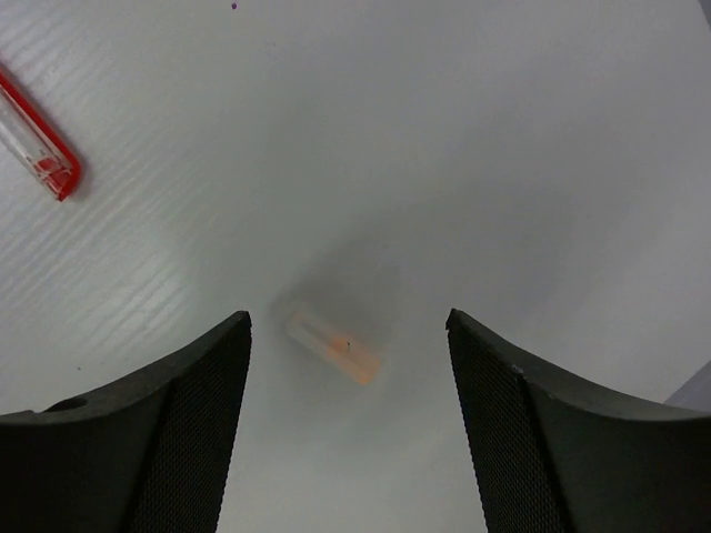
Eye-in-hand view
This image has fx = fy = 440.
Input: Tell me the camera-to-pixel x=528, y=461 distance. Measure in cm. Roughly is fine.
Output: Estimated at 9 centimetres.
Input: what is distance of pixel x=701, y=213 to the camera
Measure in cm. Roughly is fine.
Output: Maybe 21 centimetres.
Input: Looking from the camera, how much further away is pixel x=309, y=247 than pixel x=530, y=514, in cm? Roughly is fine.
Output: Around 8 centimetres deeper.
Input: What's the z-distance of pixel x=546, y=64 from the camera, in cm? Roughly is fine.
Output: 17 centimetres or so.
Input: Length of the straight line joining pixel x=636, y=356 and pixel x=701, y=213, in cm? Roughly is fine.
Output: About 8 centimetres.
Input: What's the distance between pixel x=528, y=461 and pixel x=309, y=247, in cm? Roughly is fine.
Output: Approximately 11 centimetres.
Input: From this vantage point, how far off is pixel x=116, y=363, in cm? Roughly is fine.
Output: I'd say 16 centimetres.
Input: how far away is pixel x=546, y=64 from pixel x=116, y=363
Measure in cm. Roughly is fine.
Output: Just about 21 centimetres.
